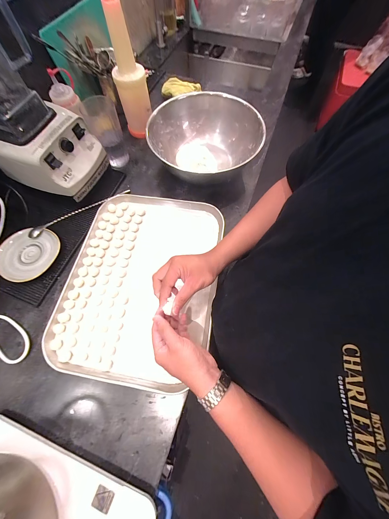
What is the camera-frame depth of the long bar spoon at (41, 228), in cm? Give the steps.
Edges: (28, 236), (128, 188)
Actual size across the line of sight ≈ 31.7 cm
Apparent size = √((128 − 28)² + (236 − 188)²) = 111 px
Focal length ≈ 200 px
Distance from the camera = focal length × actual size / apparent size = 200 × 31.7 / 111 = 57.1 cm
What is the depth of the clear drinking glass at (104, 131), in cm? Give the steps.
Edges: (92, 96), (123, 167)
Actual size across the line of sight ≈ 23.3 cm
Apparent size = √((123 − 92)² + (167 − 96)²) = 77 px
Distance from the camera = focal length × actual size / apparent size = 200 × 23.3 / 77 = 60.5 cm
